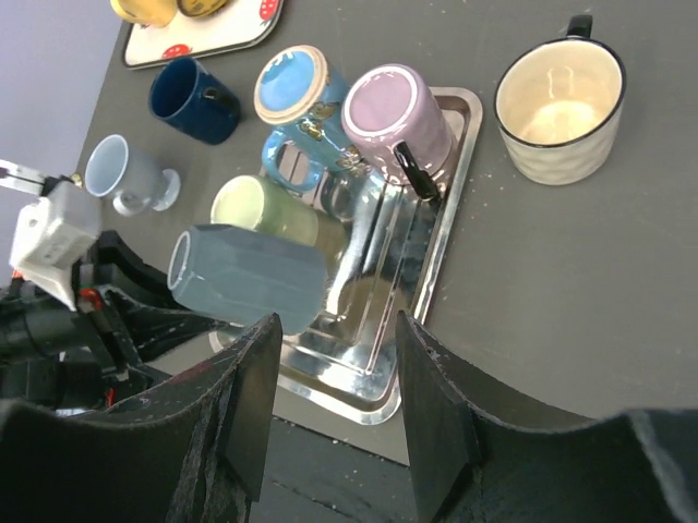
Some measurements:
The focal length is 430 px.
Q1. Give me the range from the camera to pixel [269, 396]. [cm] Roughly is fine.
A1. 12 centimetres

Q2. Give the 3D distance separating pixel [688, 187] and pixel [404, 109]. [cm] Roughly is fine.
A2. 23 centimetres

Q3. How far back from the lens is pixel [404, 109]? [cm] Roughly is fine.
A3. 37 centimetres

